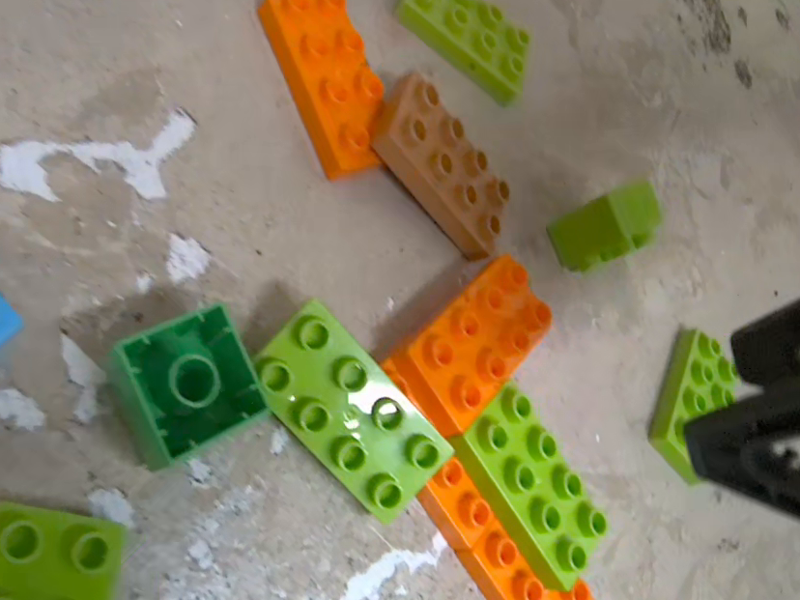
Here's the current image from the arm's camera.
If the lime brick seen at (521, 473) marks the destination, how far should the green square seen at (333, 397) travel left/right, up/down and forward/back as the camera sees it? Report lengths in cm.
6.4 to the right, 2.5 down, 2.8 forward
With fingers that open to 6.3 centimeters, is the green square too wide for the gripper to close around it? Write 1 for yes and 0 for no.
0
